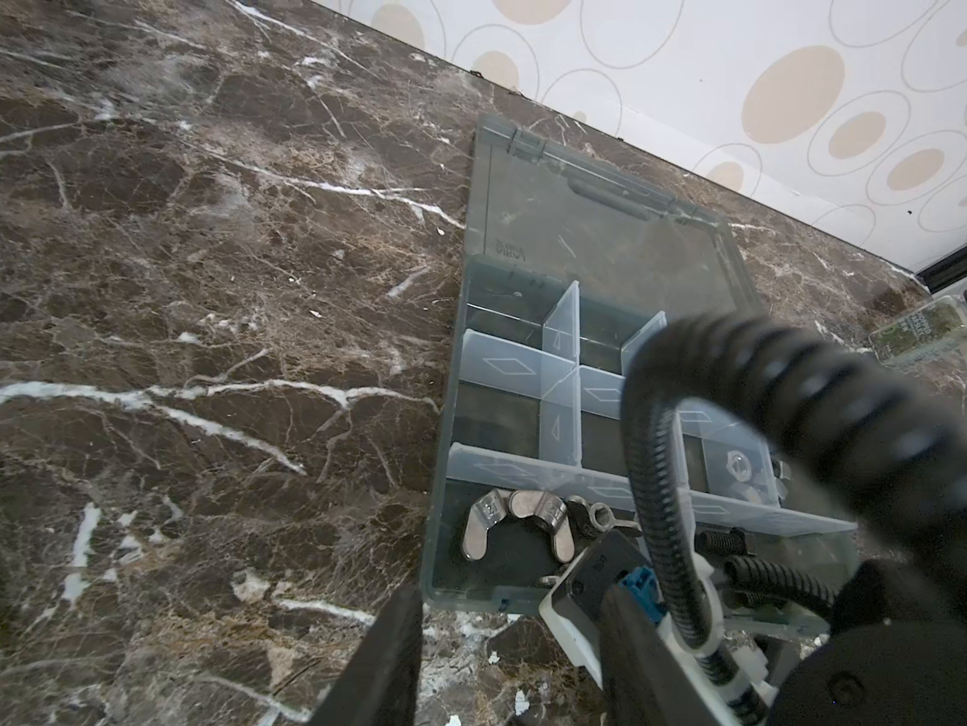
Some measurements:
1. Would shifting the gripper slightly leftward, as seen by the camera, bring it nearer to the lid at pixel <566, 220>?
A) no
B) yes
A
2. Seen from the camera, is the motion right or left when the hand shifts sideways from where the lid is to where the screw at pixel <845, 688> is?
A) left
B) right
B
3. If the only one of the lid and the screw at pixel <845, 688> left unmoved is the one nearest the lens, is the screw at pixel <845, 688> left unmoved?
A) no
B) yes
B
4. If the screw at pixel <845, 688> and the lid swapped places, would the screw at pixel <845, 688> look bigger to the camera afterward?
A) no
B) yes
A
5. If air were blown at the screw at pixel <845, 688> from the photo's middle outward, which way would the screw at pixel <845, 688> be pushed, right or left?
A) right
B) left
A
